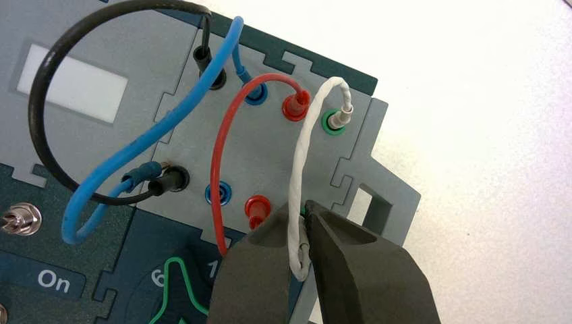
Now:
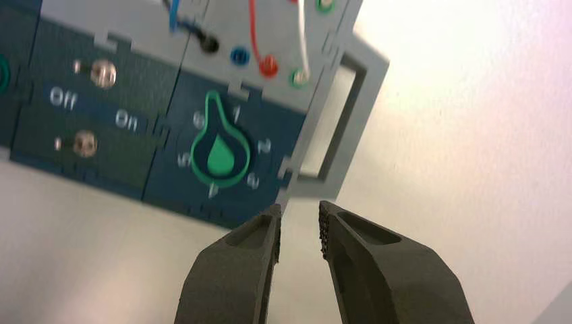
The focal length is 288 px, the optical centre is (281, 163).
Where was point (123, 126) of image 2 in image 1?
[49, 286]
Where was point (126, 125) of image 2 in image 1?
[53, 286]
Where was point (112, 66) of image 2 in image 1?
[34, 209]
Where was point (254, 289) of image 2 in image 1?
on the gripper
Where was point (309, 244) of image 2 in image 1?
out of view
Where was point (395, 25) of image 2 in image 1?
[412, 119]
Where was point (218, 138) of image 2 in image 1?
[182, 321]
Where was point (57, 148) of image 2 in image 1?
out of view
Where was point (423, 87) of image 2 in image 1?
[446, 189]
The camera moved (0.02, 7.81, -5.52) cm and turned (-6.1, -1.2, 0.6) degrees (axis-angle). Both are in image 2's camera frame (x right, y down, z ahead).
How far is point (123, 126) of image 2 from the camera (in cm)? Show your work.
In image 1: (49, 286)
Lens distortion: small
Corrected for the turn = (49, 286) rotated by (6.1, 1.2, -0.6) degrees = (68, 252)
Disparity in y = 252 - 126 = 126 px
Pixels from centre = 252 - 163 = 89 px
Depth = (focal length * move down - pixels from centre * move ahead) / disparity = (288 * 7.81 - 89 * (-5.52)) / 126 = (2249.28 - (-491.28)) / 126 = 2740.56 / 126 = 21.8 cm
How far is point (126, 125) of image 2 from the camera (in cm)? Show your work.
In image 1: (53, 286)
Lens distortion: small
Corrected for the turn = (53, 286) rotated by (6.1, 1.2, -0.6) degrees = (72, 252)
Disparity in y = 252 - 125 = 127 px
Pixels from centre = 252 - 163 = 89 px
Depth = (focal length * move down - pixels from centre * move ahead) / disparity = (288 * 7.81 - 89 * (-5.52)) / 127 = (2249.28 - (-491.28)) / 127 = 2740.56 / 127 = 21.6 cm
